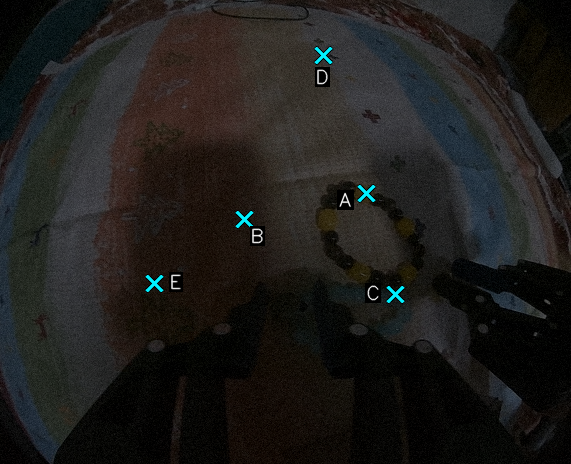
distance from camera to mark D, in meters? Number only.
0.202
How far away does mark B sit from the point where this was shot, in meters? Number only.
0.133
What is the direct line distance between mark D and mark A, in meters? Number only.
0.201
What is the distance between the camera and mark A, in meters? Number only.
0.149
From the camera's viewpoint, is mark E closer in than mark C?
yes
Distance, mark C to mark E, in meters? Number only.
0.156
